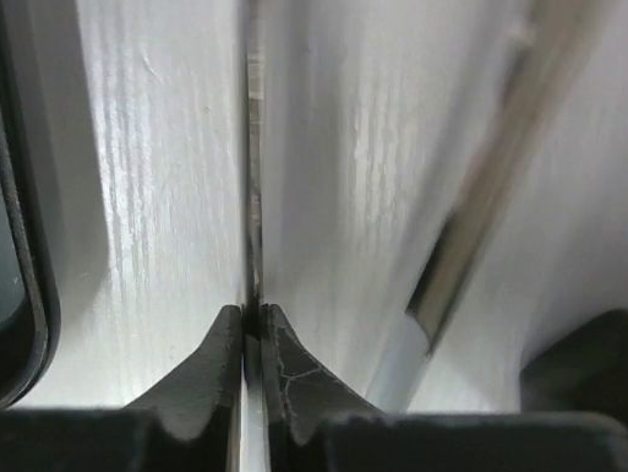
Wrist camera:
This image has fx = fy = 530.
camera depth of the spot at pixel (214, 169):
14.1 centimetres
shallower of the spot at pixel (440, 427) and the spot at pixel (315, 104):
The spot at pixel (440, 427)
closer one (the spot at pixel (473, 405), the spot at pixel (519, 212)):
The spot at pixel (519, 212)
the spot at pixel (268, 342) distance to camera:
11.1 centimetres
